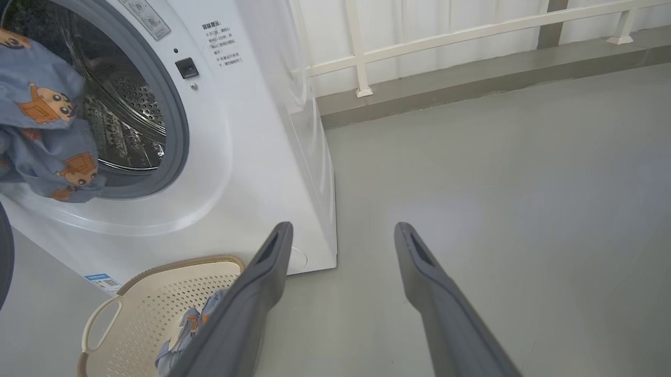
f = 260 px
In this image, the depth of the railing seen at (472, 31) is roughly 100.2cm.
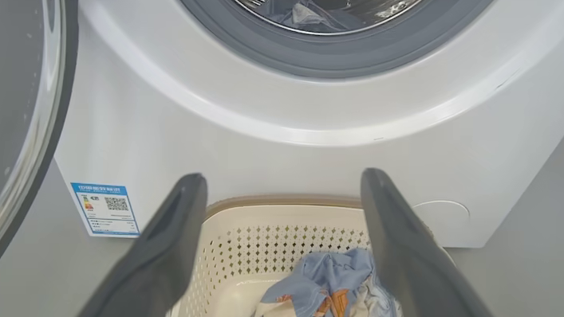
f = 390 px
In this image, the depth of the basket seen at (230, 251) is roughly 52.0cm.
